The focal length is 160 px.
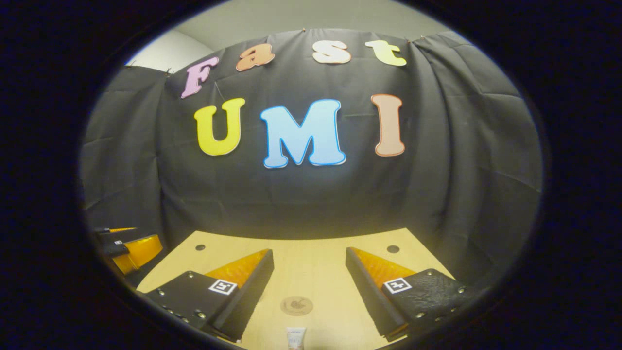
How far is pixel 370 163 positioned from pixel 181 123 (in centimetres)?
105.3

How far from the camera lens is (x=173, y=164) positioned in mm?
715

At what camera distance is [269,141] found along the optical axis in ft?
2.084

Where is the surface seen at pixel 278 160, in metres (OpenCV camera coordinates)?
(-0.118, -0.142, 0.657)

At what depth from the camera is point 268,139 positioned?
2.079 ft

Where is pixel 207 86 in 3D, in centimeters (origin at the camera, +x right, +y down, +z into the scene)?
(-55.6, -66.4, 58.4)

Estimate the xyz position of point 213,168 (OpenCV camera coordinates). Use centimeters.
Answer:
(-46.7, -12.5, 70.4)

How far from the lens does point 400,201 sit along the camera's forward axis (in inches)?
25.94

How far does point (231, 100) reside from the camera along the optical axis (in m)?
0.598

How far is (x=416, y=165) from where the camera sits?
59.5 centimetres

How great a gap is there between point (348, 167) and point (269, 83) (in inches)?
22.04

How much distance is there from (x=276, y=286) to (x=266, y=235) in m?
0.400

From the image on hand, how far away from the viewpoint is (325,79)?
529 millimetres

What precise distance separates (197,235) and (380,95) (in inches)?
47.59

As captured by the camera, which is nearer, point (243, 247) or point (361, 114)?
point (361, 114)

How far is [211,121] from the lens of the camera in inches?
25.11

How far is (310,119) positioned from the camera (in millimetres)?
589

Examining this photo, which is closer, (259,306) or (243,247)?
(259,306)

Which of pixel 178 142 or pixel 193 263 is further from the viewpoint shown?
pixel 178 142

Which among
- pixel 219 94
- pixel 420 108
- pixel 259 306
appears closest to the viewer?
pixel 259 306

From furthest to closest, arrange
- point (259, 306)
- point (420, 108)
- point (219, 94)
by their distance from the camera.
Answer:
1. point (219, 94)
2. point (420, 108)
3. point (259, 306)

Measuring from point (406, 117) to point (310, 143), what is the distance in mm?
455

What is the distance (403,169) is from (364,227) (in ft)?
1.166
